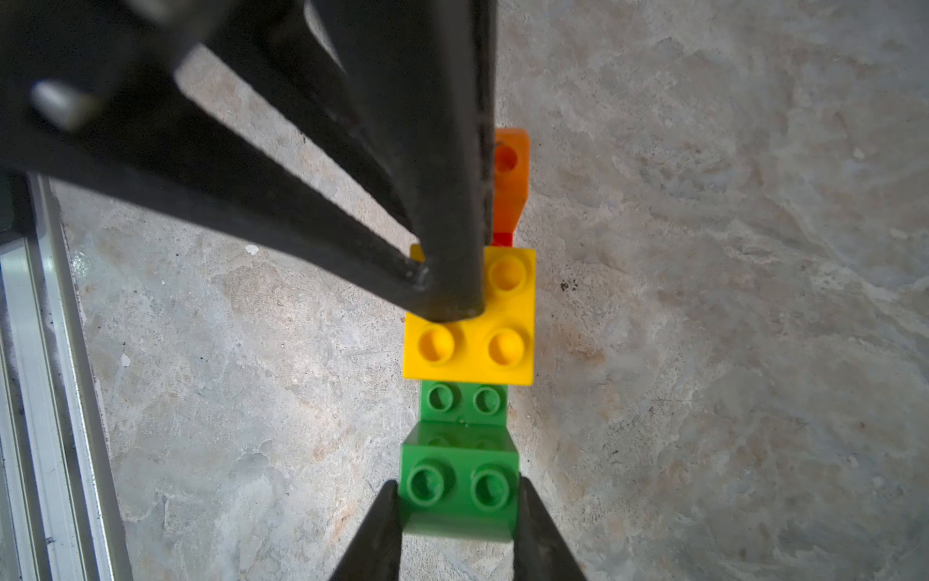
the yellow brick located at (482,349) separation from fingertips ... 4.2 cm.
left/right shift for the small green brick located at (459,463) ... 0.2 cm right.
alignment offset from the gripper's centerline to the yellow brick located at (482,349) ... 0.8 cm right / 4.0 cm up.
